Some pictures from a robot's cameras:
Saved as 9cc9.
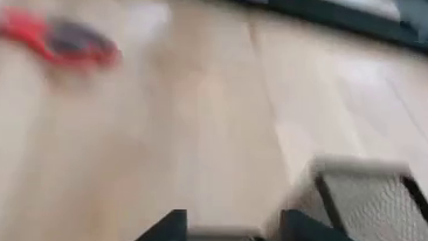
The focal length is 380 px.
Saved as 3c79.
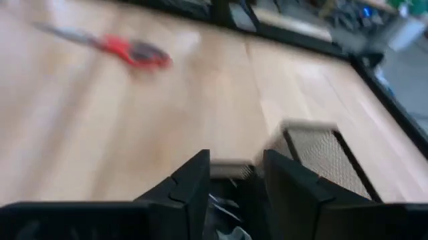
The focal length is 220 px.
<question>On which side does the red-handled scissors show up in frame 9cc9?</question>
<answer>left</answer>
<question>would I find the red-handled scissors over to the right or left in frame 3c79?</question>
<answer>left</answer>
